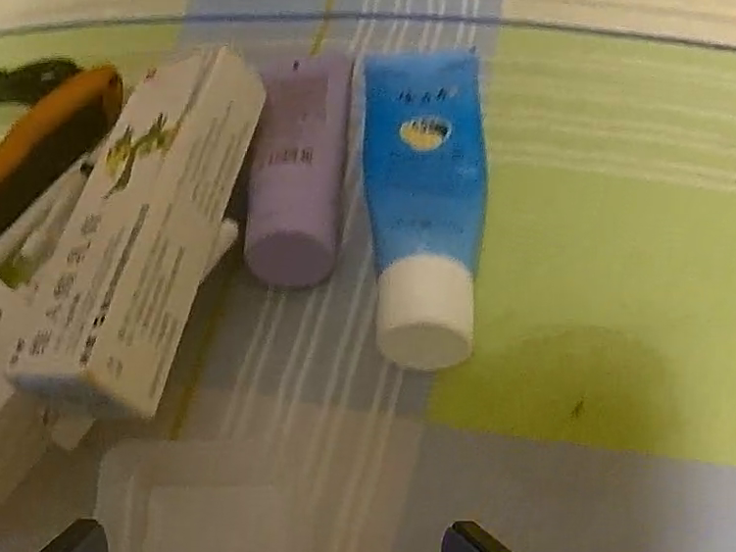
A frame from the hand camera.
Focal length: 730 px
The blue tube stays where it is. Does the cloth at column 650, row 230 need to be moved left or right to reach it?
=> Left.
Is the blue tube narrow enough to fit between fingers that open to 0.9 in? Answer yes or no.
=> No.
